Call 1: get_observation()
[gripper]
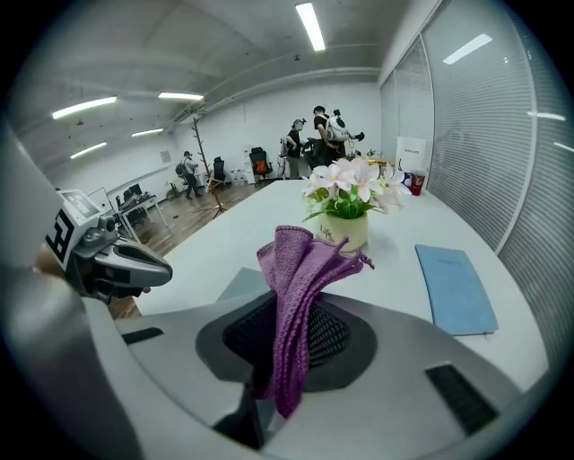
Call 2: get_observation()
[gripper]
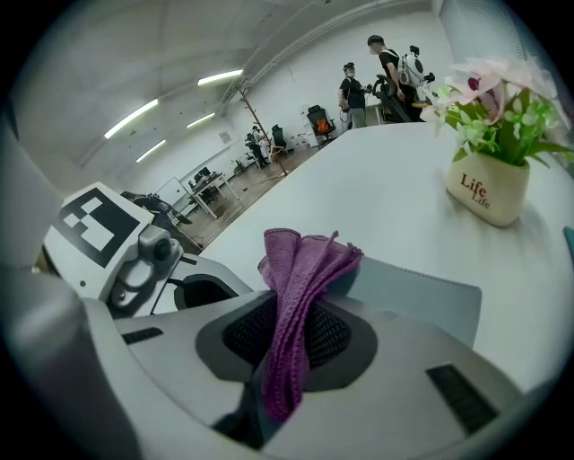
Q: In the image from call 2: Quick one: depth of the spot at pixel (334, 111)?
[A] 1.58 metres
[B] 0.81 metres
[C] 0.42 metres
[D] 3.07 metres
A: [D]
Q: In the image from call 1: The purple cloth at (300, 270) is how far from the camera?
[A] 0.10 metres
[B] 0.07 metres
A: [A]
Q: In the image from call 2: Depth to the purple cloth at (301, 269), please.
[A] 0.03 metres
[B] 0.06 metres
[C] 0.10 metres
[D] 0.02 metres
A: [C]
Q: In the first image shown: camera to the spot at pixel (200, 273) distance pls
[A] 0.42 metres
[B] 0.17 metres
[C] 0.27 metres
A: [C]
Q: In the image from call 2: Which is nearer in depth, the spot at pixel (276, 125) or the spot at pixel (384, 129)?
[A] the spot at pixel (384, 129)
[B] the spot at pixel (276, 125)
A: [A]
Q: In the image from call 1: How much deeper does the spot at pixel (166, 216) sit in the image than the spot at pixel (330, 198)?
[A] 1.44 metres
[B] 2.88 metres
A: [B]
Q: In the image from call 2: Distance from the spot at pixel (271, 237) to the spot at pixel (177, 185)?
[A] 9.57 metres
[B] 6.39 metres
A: [B]
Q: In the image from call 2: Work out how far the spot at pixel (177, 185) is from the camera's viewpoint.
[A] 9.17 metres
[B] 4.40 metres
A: [B]
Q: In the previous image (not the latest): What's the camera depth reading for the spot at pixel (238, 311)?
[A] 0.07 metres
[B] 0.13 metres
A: [A]
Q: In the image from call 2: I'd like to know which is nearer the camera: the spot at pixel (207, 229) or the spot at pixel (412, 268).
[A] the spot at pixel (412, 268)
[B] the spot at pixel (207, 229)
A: [A]
